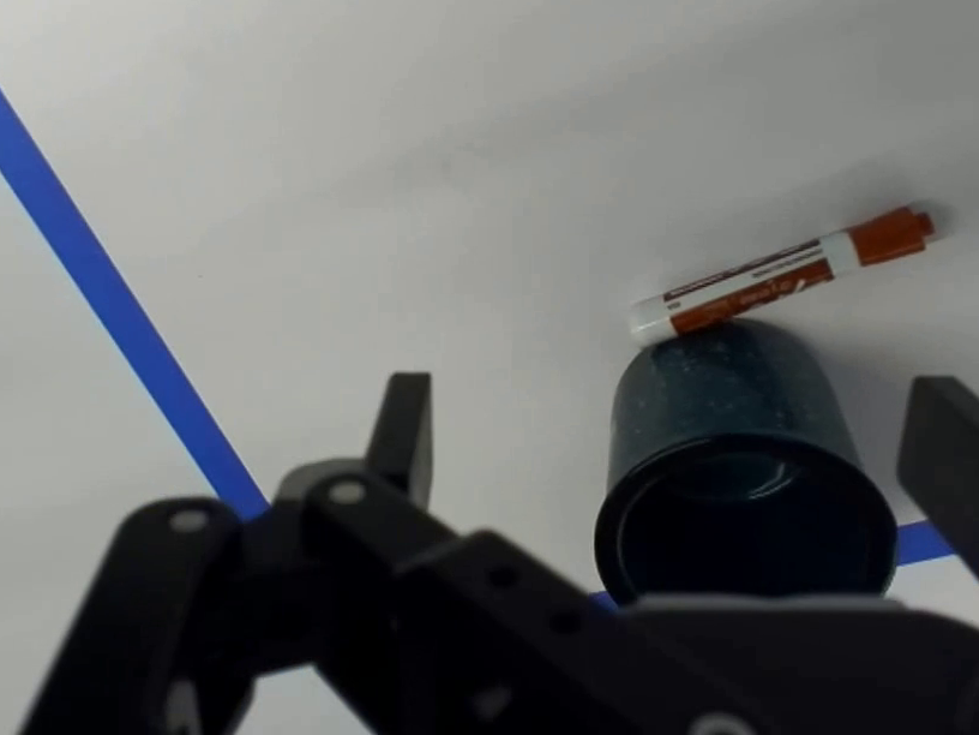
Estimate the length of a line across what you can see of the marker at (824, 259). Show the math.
Physical size ≈ 12.1 cm
Edge pixels: (630, 328), (934, 220)
Size in pixels = √((934 − 630)² + (328 − 220)²) = 323 px
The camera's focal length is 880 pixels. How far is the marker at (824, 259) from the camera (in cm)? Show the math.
Depth = focal length × physical size ÷ size in pixels = 880 × 12.1 ÷ 323 = 33.0 cm
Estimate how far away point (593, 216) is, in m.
0.35
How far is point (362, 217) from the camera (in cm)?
36.5
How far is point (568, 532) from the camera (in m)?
0.43
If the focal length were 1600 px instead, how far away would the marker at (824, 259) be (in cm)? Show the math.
Depth = focal length × physical size ÷ size in pixels = 1600 × 12.1 ÷ 323 = 59.9 cm
